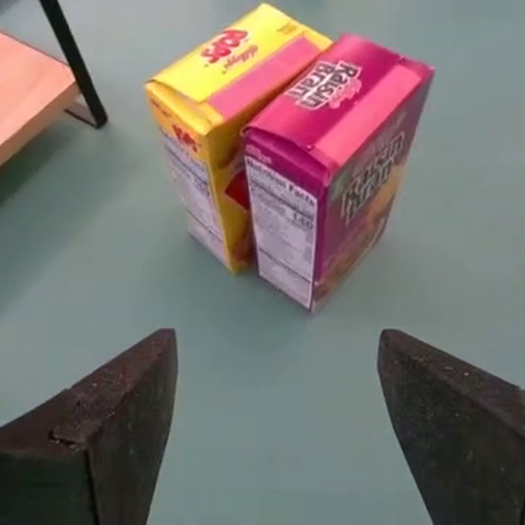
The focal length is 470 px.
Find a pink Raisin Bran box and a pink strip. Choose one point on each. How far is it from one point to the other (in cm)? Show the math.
Pink Raisin Bran box: pixel (330, 133), depth ≈ 17.0 cm
Pink strip: pixel (271, 72), depth ≈ 19.2 cm
Difference in the image plane ≈ 3.7 cm
Depth difference = 19.2 - 17.0 = 2.2 cm
Total distance = √(difference in the image plane² + depth difference²) = √(3.7² + 2.2²) = 4.3 cm
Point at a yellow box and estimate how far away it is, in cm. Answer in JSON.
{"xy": [218, 86], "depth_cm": 18.8}
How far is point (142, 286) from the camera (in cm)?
29.0
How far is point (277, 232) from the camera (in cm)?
22.0
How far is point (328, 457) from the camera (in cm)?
23.5
